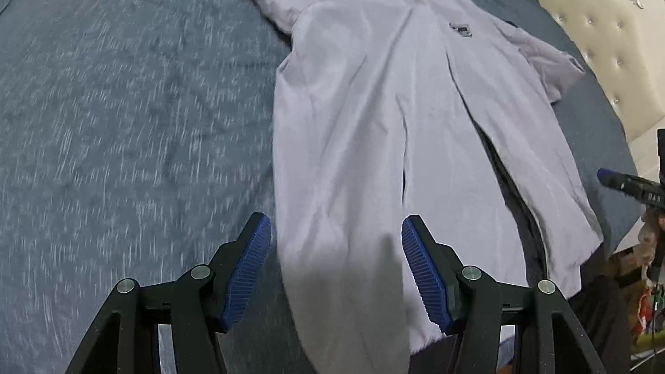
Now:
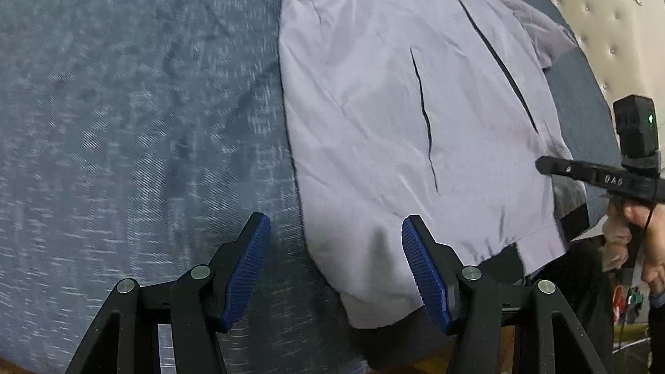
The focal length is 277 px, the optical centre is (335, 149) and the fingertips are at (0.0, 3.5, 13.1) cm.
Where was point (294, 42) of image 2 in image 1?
[285, 143]
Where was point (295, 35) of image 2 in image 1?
[287, 134]
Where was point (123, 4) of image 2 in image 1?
[116, 99]
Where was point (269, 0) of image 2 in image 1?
[262, 85]
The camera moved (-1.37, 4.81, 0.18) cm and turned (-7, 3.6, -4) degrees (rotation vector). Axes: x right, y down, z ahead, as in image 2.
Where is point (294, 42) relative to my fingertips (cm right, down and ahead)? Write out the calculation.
In image 1: (285, 143)
Lens distortion: too large to triangulate
Depth ≈ 19.2 cm
Right of the camera ≈ -3.0 cm
Down from the camera ≈ -7.9 cm
Offset = (right, down, depth) - fingertips = (-3.0, -7.9, 19.2) - (0.0, 3.5, 13.1) = (-3.0, -11.4, 6.1) cm
Is that point where the fingertips would close? no
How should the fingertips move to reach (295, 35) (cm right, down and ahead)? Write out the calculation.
In image 1: (287, 134)
Lens distortion: too large to triangulate
Depth ≈ 19.5 cm
Right of the camera ≈ -3.0 cm
Down from the camera ≈ -8.7 cm
Offset = (right, down, depth) - fingertips = (-3.0, -8.7, 19.5) - (0.0, 3.5, 13.1) = (-3.0, -12.2, 6.4) cm
Is that point where the fingertips would close? no
